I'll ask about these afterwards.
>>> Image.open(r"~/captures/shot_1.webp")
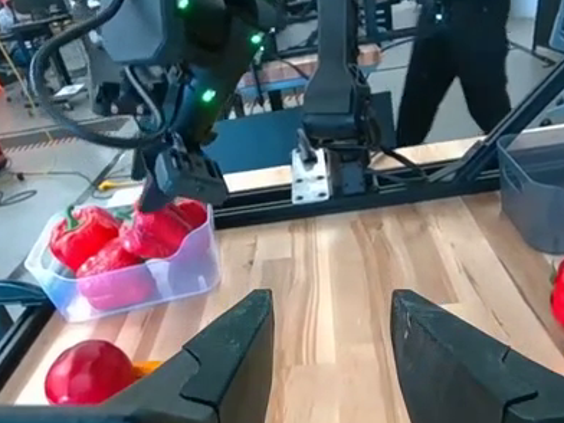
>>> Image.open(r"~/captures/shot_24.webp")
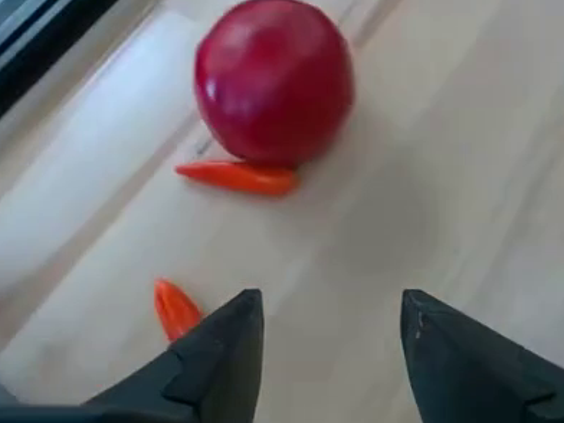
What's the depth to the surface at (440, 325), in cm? 8
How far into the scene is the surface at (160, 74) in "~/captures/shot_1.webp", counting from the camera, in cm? 37
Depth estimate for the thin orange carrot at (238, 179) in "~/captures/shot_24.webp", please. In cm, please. 21
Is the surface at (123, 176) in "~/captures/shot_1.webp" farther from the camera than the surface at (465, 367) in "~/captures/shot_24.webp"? Yes.
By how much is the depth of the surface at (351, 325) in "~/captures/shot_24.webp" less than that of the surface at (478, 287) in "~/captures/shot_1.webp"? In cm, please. 26
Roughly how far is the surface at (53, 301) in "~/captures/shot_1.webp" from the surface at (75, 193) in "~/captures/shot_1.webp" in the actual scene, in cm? 297
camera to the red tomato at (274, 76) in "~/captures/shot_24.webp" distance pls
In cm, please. 17
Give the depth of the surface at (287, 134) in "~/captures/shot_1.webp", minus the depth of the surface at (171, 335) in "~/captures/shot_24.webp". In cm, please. 125
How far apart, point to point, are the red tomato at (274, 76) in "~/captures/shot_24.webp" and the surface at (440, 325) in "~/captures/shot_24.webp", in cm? 12
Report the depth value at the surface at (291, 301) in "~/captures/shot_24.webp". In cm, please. 19
